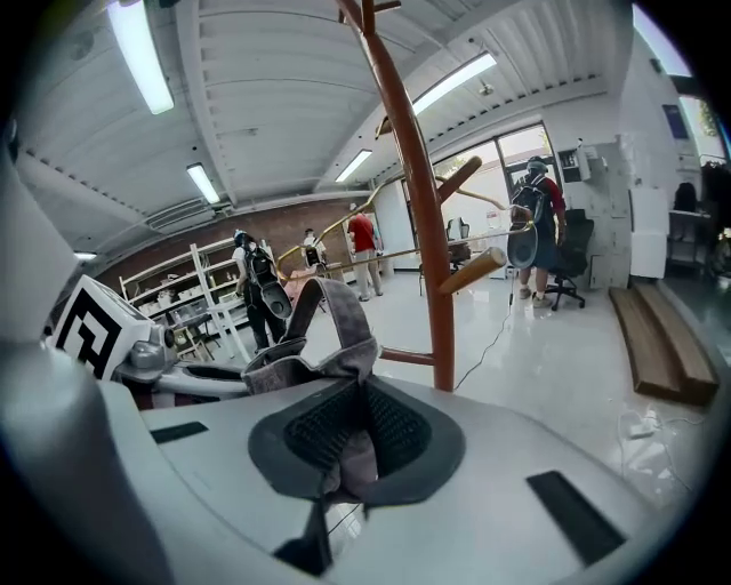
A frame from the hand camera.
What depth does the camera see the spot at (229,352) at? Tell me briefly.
Seen from the camera, the spot at (229,352) lies at a depth of 211.2 cm.
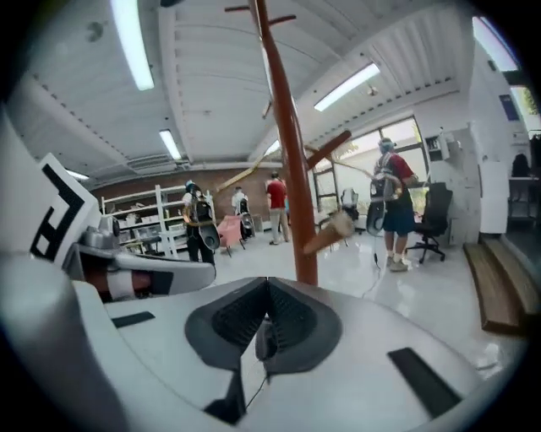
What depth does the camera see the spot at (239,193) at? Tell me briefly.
Seen from the camera, the spot at (239,193) lies at a depth of 372.1 cm.
